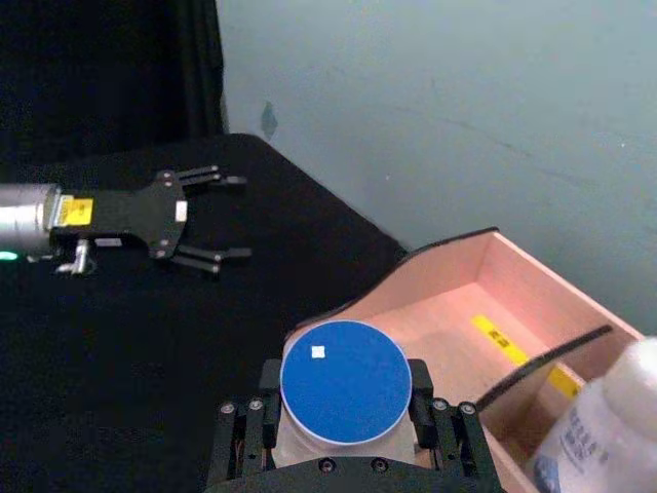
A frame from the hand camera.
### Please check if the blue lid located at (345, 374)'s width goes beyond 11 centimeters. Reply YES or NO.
NO.

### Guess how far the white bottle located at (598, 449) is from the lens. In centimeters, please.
17.0 centimeters.

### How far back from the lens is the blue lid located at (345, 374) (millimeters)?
142 millimeters.

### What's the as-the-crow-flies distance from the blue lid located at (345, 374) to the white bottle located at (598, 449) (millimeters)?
120 millimeters.

